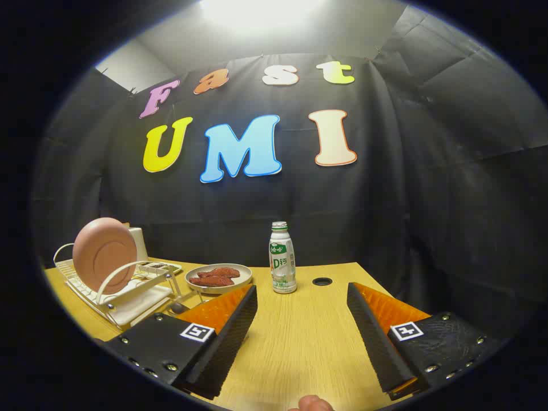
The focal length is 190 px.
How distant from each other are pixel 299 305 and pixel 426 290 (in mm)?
514

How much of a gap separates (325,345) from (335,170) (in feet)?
2.011

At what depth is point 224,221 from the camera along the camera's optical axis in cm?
69.2

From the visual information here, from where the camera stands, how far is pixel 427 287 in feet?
1.430

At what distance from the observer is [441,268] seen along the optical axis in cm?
38.8

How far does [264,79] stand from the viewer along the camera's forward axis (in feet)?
2.433

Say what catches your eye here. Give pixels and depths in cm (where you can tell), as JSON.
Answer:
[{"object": "pink plate", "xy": [104, 253]}, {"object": "wooden table", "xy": [300, 337], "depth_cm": 21.6}, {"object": "white wire dish rack", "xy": [116, 293]}]

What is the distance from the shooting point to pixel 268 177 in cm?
67.6

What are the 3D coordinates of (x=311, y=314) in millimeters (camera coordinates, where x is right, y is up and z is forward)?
(60, -233, 286)

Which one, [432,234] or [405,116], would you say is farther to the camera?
[405,116]

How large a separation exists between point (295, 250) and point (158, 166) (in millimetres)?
761

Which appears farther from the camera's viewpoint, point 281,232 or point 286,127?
point 286,127

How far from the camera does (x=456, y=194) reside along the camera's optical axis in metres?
0.358

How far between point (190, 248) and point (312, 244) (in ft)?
1.620

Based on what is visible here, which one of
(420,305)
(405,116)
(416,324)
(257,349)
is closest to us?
(416,324)

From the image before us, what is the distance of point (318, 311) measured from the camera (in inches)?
11.57

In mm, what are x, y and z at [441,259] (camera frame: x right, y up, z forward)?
(529, -199, 395)

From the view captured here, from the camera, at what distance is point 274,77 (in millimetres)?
737
